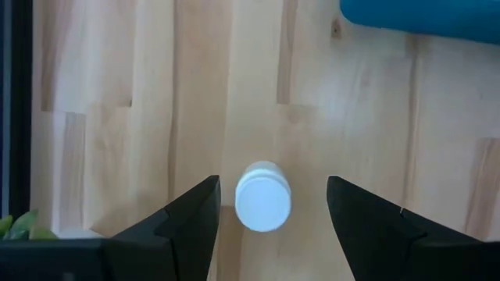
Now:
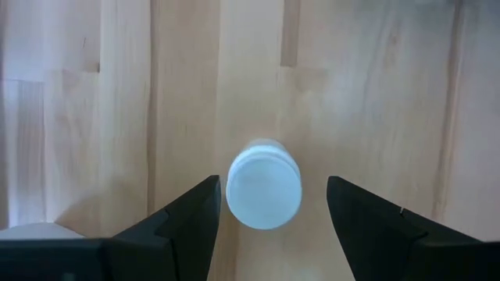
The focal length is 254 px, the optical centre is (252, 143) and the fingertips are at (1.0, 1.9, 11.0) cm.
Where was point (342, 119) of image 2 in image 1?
[326, 145]
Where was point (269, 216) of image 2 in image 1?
[267, 220]
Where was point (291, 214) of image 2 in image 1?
[284, 219]
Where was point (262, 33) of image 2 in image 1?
[262, 78]
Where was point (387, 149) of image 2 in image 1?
[362, 169]
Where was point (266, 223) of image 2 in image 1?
[264, 226]
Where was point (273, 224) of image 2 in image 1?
[270, 226]
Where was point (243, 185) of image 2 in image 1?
[247, 199]
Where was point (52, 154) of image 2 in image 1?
[90, 172]
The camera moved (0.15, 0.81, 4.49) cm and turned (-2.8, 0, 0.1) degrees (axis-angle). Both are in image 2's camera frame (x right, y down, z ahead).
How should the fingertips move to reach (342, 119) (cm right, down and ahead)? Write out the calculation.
Match in image 1: (326, 145)
Lens distortion: small
Without the rotation = (326, 145) rotated by (2.8, 0, -0.1) degrees = (326, 132)
Disparity in x = 326 - 342 = -16 px
Pixels from centre = 326 - 252 = 74 px
Depth = (focal length * move right - pixels from centre * move ahead) / disparity = (254 * 0.15 - 74 * 4.49) / (-16) = (38.1 - 332.26) / (-16) = -294.16 / (-16) = 18.4 cm
Right of the camera = (x - centre x) * depth / focal length = (342 - 252) * 18.4 / 254 = 6.5 cm
Down from the camera = (y - centre y) * depth / focal length = (119 - 143) * 18.4 / 254 = -1.7 cm
Offset = (right, down, depth) - fingertips = (6.5, -1.7, 18.4) - (1.0, 1.9, 11.0) = (5.5, -3.6, 7.4) cm
Between the fingers? no
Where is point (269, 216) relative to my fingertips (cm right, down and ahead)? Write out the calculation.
Match in image 1: (267, 220)
Lens distortion: small
Without the rotation = (267, 220) rotated by (2.8, 0, -0.1) degrees = (267, 207)
Disparity in y = 207 - 216 = -9 px, too small to triangulate
Depth ~ 11.9 cm
Right of the camera = (x - centre x) * depth / focal length = (269 - 252) * 11.9 / 254 = 0.8 cm
Down from the camera = (y - centre y) * depth / focal length = (216 - 143) * 11.9 / 254 = 3.4 cm
Offset = (right, down, depth) - fingertips = (0.8, 3.4, 11.9) - (1.0, 1.9, 11.0) = (-0.2, 1.5, 0.9) cm
Between the fingers? maybe
